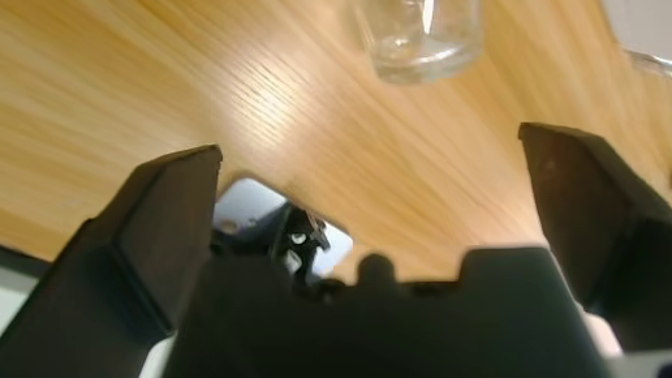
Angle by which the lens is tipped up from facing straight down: 38 deg
